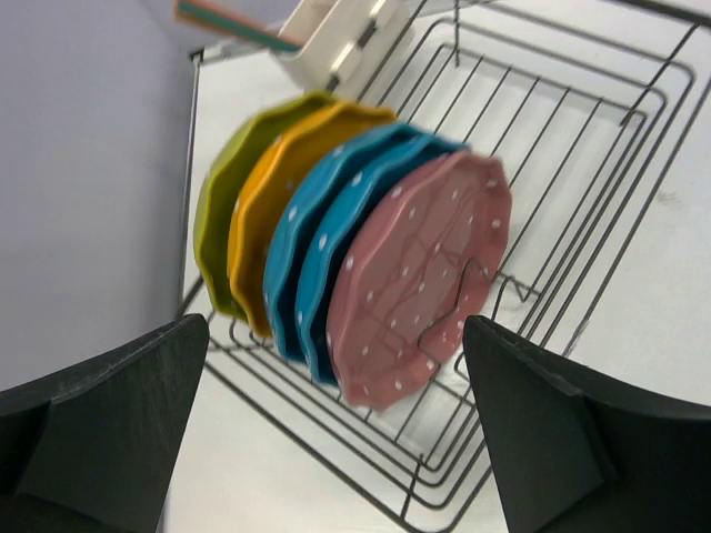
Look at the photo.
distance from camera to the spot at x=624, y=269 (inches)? About 14.6in from the camera.
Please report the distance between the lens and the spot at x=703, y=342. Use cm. It's roughly 34.3cm from the lens.
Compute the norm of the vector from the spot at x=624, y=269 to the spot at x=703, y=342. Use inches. The distance is about 3.1in.
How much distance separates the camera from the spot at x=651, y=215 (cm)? 37.7cm, roughly.
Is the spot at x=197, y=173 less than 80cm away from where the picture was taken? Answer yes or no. yes
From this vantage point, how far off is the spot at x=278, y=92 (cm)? I'd estimate 51.3cm.
